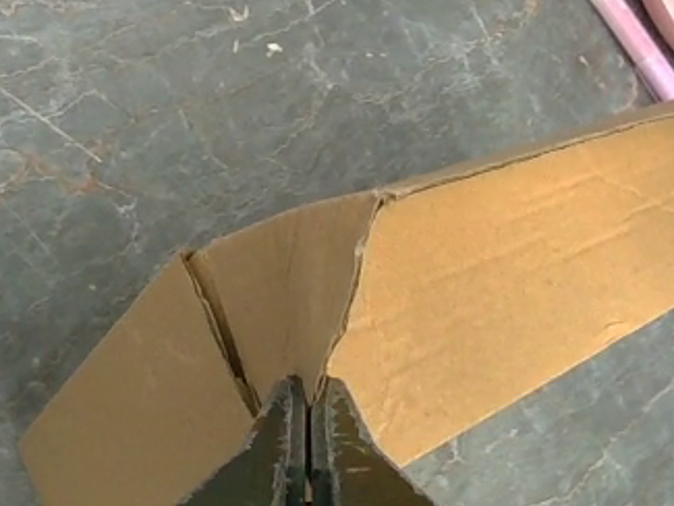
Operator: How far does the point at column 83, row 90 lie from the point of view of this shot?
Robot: 14.2 inches.
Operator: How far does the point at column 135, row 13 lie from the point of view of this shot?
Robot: 15.2 inches.
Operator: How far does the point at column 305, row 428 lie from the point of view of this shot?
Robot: 4.8 inches.
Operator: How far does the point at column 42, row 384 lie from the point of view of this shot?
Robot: 12.4 inches.
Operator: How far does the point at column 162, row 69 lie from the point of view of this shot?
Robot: 15.3 inches.
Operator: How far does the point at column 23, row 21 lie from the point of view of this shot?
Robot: 13.9 inches.
